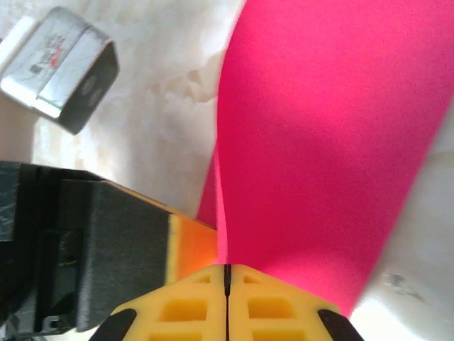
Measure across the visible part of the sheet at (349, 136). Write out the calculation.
True span ≈ 10.0 cm
Endpoints: (219, 82), (420, 166)
Span in pixels = √((420 - 219)² + (166 - 82)²) = 218 px
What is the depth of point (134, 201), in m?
0.114
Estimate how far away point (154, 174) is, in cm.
19.0
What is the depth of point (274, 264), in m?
0.126
